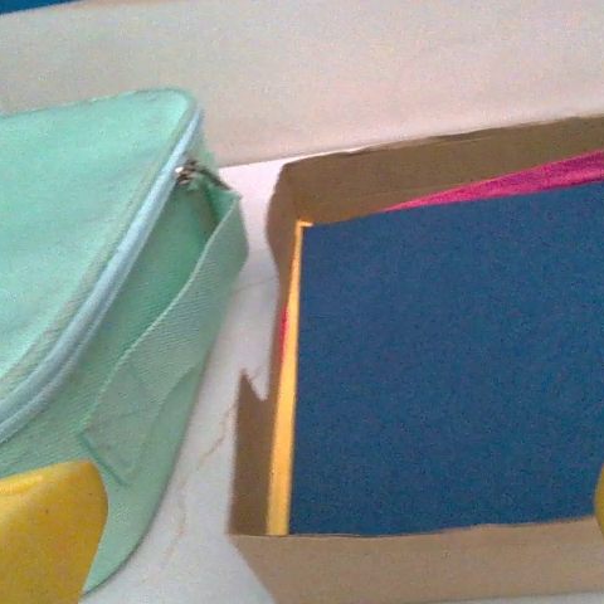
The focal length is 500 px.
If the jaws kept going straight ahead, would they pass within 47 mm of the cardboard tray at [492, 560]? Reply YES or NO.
NO
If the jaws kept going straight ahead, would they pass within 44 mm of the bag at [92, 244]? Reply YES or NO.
NO
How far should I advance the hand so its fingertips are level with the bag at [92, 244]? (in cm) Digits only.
10.1
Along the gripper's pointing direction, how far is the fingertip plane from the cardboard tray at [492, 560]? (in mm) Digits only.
19
